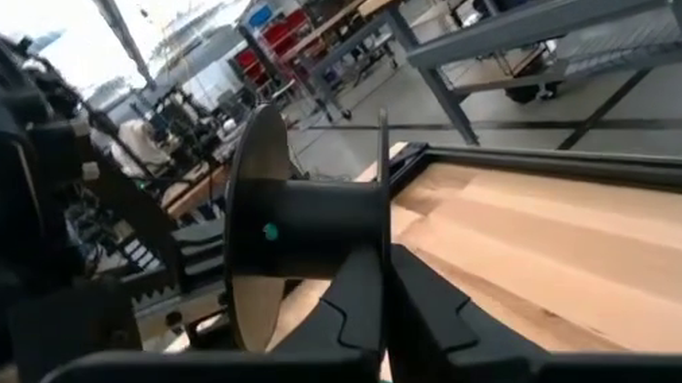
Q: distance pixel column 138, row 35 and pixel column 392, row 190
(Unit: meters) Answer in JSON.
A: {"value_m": 4.83}
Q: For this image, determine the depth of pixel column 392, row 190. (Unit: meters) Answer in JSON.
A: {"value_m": 0.69}
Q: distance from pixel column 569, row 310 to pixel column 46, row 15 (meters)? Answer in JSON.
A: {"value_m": 4.82}
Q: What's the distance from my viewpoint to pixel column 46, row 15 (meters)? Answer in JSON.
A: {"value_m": 3.86}
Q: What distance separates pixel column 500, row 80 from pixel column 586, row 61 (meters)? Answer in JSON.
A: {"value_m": 0.45}
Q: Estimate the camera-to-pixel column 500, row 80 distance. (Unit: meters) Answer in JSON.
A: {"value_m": 1.82}
